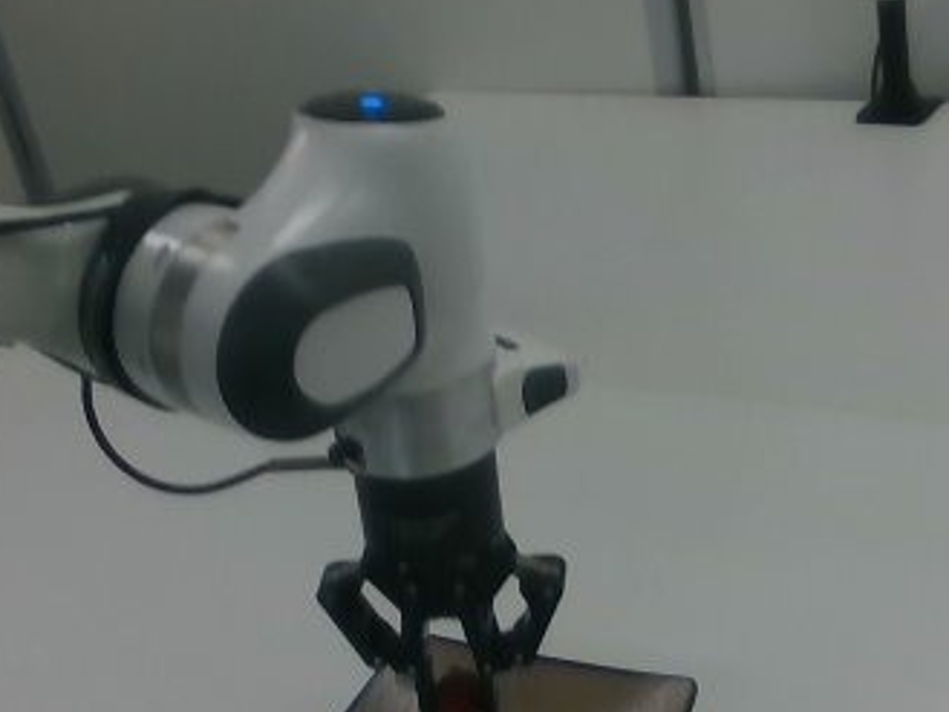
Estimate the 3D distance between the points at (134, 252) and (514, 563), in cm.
26.6
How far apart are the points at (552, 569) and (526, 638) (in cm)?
4.1
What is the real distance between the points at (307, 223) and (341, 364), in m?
0.063
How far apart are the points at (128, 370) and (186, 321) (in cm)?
5.8
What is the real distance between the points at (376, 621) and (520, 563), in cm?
9.7
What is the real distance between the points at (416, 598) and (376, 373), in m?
0.183
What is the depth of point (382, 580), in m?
0.932
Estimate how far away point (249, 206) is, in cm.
77.3
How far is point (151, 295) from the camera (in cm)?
76.5
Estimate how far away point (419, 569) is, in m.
0.926
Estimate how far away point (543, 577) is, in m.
0.926
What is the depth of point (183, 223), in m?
0.781
